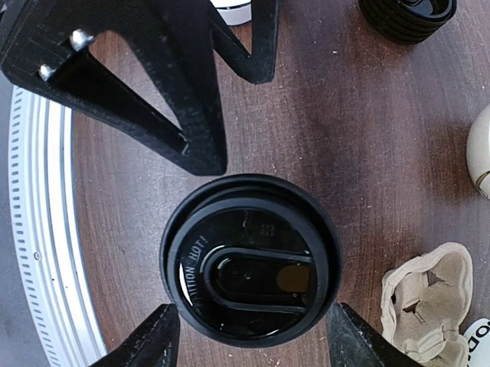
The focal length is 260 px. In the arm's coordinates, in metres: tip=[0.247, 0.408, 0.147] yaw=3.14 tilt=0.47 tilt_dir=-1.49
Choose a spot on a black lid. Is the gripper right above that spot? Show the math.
Black lid: at (250, 263)
Going straight down, the gripper lands at: (254, 308)
Error right in the picture ≈ -0.001 m
Error up in the picture ≈ 0.021 m
Picture right, in the arm's axes = (cos(yaw), sin(yaw)) = (cos(3.14), sin(3.14)) = (-1.000, 0.002)
Picture up, in the arm's axes = (-sin(yaw), cos(yaw)) = (-0.002, -1.000)
Move = error right × picture right + error up × picture up = -0.001 × (-1.000, 0.002) + 0.021 × (-0.002, -1.000) = (0.001, -0.021) m
New position = tip + move = (0.247, 0.408) + (0.001, -0.021) = (0.248, 0.387) m
Distance to move = √(0.001² + (-0.021)²) = 0.021 m
Lined up (within 0.02 m)? 0.021 ≥ 0.02, so no
